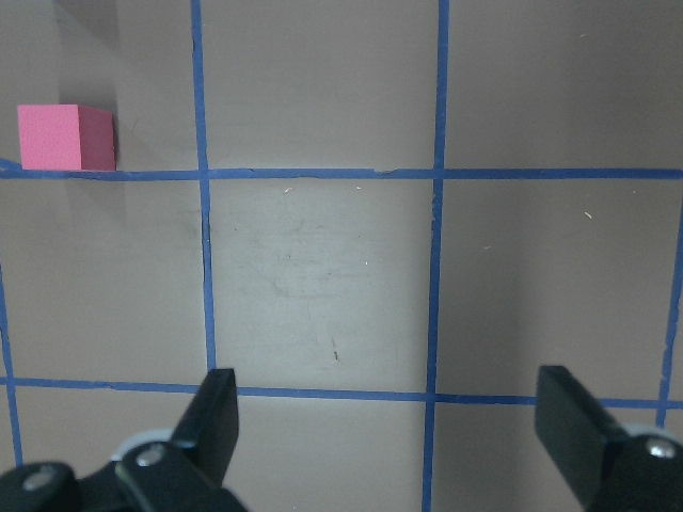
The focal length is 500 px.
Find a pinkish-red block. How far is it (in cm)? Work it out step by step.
Position in the image: (62, 138)
Edges: (66, 105), (66, 170)
Size in pixels = 170 - 105 = 65 px
Actual size: about 5.9 cm
Distance from the camera = focal length * actual size / size in pixels = 500 * 5.9 / 65 = 45.4 cm
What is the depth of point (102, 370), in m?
0.563
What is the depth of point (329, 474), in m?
0.563
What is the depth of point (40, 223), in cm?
54.0
